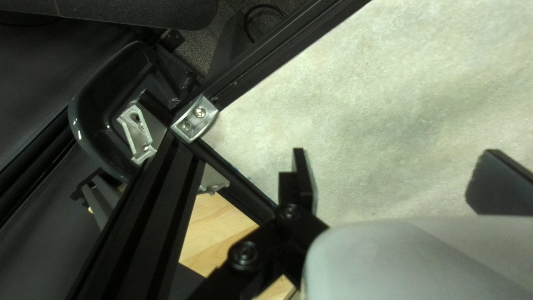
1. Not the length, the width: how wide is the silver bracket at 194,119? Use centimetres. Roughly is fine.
I'd say 2 centimetres.
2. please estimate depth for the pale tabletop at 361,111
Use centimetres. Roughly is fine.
Looks like 23 centimetres.
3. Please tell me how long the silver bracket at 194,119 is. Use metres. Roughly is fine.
Approximately 0.03 metres.
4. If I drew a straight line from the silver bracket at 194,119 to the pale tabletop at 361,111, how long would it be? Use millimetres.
Around 129 millimetres.
